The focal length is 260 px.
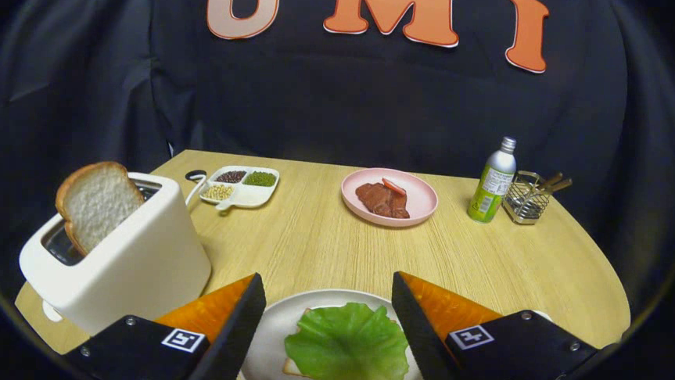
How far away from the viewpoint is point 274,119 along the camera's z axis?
2.624 ft

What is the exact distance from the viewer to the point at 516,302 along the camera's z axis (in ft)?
0.94

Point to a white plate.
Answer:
[271, 366]

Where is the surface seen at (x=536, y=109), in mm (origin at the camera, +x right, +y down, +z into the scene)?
(639, -275, 592)

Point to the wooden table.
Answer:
(306, 241)

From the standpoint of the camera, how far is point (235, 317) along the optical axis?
0.09 meters

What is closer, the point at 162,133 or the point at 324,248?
the point at 324,248

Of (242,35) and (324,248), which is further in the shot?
(242,35)

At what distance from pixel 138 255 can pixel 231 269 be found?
18.7cm

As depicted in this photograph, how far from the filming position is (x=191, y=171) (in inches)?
23.80

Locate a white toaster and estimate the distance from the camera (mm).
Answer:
(134, 257), 162 mm

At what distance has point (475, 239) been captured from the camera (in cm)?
44.3

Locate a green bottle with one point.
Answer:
(493, 184)

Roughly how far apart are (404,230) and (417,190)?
15.3 cm

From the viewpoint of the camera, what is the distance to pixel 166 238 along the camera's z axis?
208 mm

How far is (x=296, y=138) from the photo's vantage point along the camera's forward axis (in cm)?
82.2

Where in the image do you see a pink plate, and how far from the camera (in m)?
[417,195], 0.567 m

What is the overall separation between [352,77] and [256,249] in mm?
583

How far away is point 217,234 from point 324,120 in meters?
0.52

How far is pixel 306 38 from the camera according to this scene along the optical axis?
2.025 feet

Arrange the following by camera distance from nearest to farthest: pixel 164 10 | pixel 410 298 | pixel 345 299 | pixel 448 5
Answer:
pixel 410 298 → pixel 345 299 → pixel 448 5 → pixel 164 10

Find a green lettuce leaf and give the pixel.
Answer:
[350,350]

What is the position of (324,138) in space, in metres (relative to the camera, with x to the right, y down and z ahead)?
(-0.039, -0.186, 0.800)
